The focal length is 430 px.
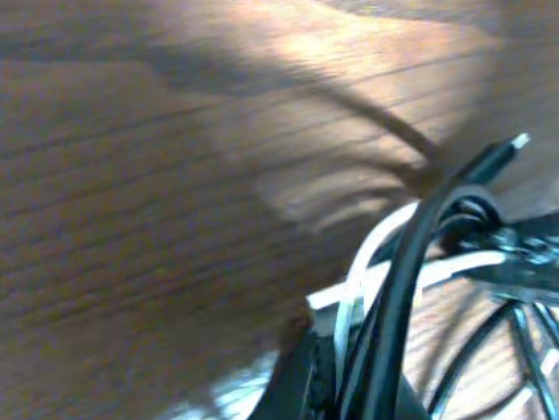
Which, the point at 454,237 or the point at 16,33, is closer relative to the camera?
the point at 16,33

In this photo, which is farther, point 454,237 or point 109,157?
point 454,237

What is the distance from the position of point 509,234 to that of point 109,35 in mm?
101

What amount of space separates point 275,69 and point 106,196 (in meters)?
0.046

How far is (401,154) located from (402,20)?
0.037 m

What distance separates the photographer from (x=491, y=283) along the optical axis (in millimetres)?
108

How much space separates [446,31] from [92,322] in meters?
0.116

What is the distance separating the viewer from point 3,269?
0.087 m

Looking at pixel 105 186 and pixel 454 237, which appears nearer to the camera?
pixel 105 186

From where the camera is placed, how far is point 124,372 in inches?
3.71

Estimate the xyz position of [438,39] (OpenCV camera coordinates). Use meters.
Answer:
(0.046, -0.049, 0.118)

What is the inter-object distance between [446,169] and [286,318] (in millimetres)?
62

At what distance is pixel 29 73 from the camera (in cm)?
8.7

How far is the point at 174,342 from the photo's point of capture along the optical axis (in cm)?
9.7

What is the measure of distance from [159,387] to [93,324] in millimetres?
20

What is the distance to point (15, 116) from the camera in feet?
0.283

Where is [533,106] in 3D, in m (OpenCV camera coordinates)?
(0.084, -0.034, 0.132)

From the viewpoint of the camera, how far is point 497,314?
0.406ft

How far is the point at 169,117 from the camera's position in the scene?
9.5cm

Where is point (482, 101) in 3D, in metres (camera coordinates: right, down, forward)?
(0.062, -0.033, 0.124)

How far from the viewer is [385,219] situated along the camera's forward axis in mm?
113
